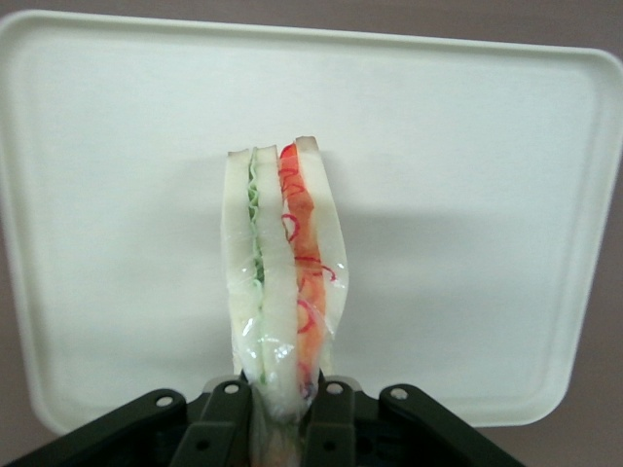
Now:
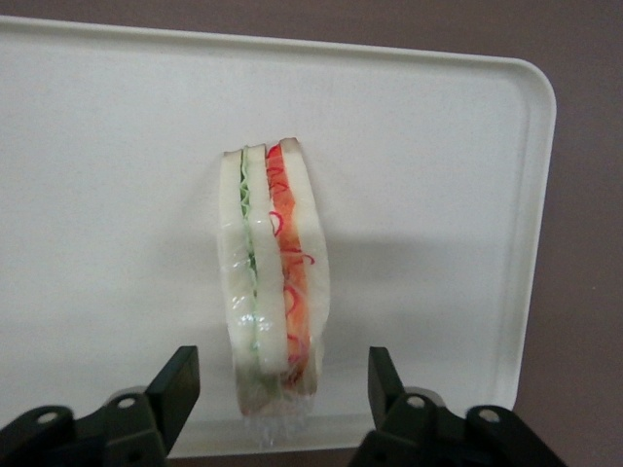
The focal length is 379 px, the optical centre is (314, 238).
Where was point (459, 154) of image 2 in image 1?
[526, 148]
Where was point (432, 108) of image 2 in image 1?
[501, 102]
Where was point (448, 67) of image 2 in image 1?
[520, 59]
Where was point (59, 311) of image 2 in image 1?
[137, 298]
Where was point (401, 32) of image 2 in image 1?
[474, 23]
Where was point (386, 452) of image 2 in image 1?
on the gripper
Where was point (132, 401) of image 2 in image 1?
on the gripper
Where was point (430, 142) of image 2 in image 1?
[497, 136]
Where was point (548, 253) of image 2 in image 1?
[609, 247]
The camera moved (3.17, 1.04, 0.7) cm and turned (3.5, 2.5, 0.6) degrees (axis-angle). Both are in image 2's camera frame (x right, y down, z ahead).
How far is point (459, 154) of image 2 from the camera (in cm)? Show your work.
Same point in image 1: (526, 148)
Lens distortion: small
Without the rotation = (526, 148) rotated by (-3.5, -2.5, -0.6) degrees = (502, 172)
Shift in x = 502 − 459 = 43 px
Pixels from centre = 502 − 314 = 188 px
Depth = (focal length × move right − pixels from centre × move ahead) / shift = (379 × 3.17 − 188 × 0.7) / 43 = (1201.43 − 131.6) / 43 = 1069.83 / 43 = 24.9 cm
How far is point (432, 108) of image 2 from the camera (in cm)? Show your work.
Same point in image 1: (501, 102)
Lens distortion: small
Without the rotation = (501, 102) rotated by (-3.5, -2.5, -0.6) degrees = (476, 128)
Shift in x = 476 − 432 = 44 px
Pixels from centre = 476 − 314 = 162 px
Depth = (focal length × move right − pixels from centre × move ahead) / shift = (379 × 3.17 − 162 × 0.7) / 44 = (1201.43 − 113.4) / 44 = 1088.03 / 44 = 24.7 cm
